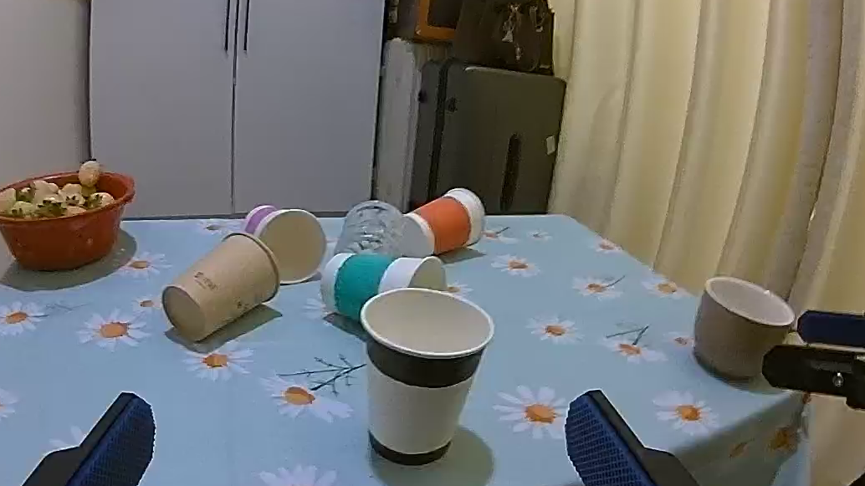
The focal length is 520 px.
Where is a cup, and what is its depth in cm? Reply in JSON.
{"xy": [400, 376], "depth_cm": 26.6}
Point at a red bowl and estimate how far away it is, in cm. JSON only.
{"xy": [51, 243], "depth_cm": 45.9}
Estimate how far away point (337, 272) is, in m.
0.441
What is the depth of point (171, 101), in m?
1.577
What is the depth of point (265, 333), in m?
0.425
